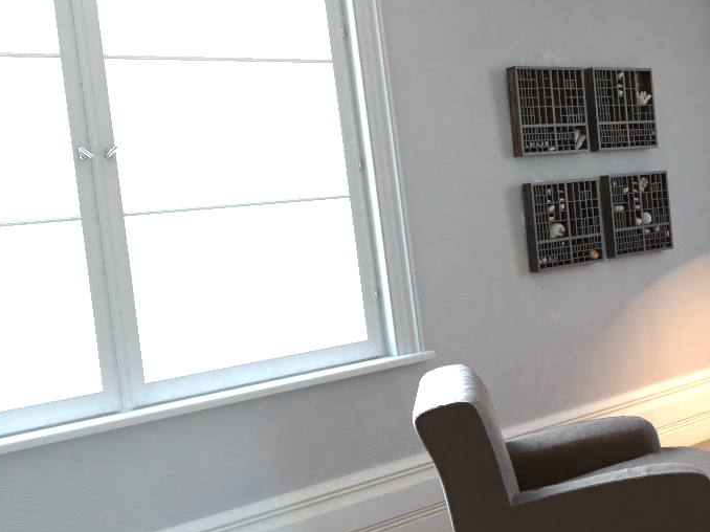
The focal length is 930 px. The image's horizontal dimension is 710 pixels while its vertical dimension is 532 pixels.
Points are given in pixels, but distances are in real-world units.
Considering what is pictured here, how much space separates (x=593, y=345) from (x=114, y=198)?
247 centimetres

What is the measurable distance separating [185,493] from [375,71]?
6.05 feet

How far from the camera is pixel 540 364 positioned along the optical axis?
4335mm

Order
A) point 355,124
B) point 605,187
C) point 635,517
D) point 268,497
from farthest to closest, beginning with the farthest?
1. point 605,187
2. point 355,124
3. point 268,497
4. point 635,517

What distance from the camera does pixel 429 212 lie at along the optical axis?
401cm

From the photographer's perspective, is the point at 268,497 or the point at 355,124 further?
the point at 355,124

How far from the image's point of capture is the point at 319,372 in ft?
11.9

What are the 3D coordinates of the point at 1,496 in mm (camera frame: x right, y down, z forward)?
(-1112, 726, 2939)

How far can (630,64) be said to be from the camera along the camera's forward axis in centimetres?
485

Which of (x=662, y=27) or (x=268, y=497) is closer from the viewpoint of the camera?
(x=268, y=497)

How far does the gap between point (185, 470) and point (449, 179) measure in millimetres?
1695

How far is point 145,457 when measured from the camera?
321cm

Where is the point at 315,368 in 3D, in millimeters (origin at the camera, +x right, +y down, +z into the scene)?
(-155, 403, 3674)

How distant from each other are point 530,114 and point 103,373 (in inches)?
90.0

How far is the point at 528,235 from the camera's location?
4.31m

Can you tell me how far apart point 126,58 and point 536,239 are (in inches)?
79.4

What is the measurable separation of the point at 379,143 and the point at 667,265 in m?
1.95

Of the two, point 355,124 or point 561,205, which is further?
point 561,205

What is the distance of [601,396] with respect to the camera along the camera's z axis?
4.56 meters

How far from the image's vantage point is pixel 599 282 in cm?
460

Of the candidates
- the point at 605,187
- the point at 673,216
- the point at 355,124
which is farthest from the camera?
the point at 673,216

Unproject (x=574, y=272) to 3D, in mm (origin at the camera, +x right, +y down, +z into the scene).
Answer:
(1065, 33, 4505)

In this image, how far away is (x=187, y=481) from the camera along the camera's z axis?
3.30 m
